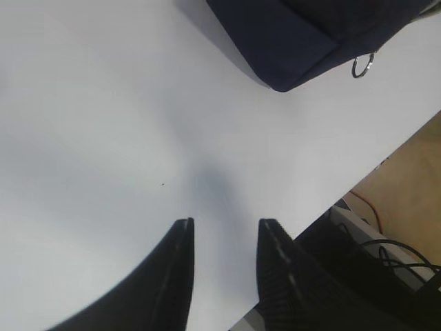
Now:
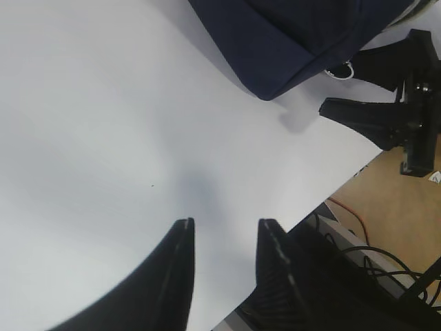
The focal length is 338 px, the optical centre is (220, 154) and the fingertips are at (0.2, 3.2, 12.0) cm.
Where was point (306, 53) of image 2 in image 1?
[329, 41]
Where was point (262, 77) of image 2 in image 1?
[279, 69]
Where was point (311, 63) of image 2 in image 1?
[333, 52]
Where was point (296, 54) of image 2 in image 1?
[318, 45]
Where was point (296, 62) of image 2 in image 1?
[317, 51]
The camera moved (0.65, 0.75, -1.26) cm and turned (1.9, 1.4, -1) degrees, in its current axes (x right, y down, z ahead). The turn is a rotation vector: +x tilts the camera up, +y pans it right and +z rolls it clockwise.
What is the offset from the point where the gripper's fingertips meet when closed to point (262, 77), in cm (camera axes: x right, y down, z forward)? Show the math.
Match in image 1: (279, 69)
Lens distortion: small
Without the rotation = (279, 69) rotated by (-1.9, -1.4, 1) degrees = (271, 82)
Disparity in x = 271 - 262 = 9 px, too small to triangulate
Depth ~ 33.0 cm
Right of the camera = (x - centre x) * depth / focal length = (262 - 220) * 33.0 / 338 = 4.1 cm
Down from the camera = (y - centre y) * depth / focal length = (77 - 154) * 33.0 / 338 = -7.5 cm
Offset = (right, down, depth) - fingertips = (4.1, -7.5, 33.0) - (0.2, 3.2, 12.0) = (3.9, -10.7, 21.0) cm
Would closing now pinch that exact spot? no
